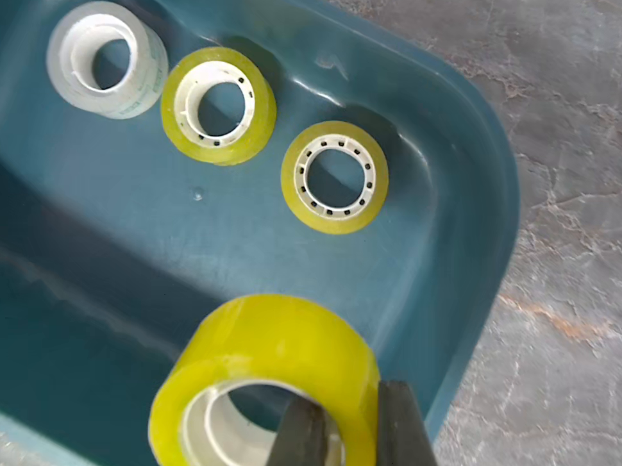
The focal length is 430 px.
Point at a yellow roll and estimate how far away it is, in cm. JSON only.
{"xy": [217, 66], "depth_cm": 19.3}
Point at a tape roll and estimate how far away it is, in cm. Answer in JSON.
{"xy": [97, 23], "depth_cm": 19.7}
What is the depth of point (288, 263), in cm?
20.4
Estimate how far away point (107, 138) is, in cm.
20.9
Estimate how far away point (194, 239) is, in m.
0.21
